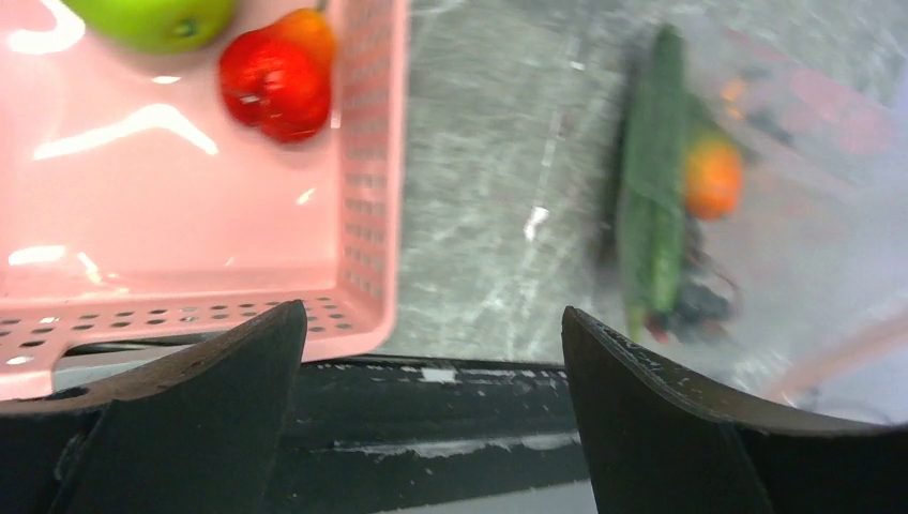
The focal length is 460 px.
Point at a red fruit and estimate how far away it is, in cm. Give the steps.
Location: (275, 80)
Edges: (255, 125), (295, 45)
Size in pixels = √((295 - 255)² + (125 - 45)²) = 89 px
Real size ≈ 4.6 cm
Depth = focal length × real size / size in pixels = 460 × 4.6 / 89 = 23.8 cm
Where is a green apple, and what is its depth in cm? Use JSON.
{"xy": [152, 26], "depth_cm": 19.6}
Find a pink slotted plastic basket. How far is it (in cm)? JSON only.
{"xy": [181, 224], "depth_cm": 26.3}
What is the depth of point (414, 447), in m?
0.36
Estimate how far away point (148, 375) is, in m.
0.09
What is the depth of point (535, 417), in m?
0.42
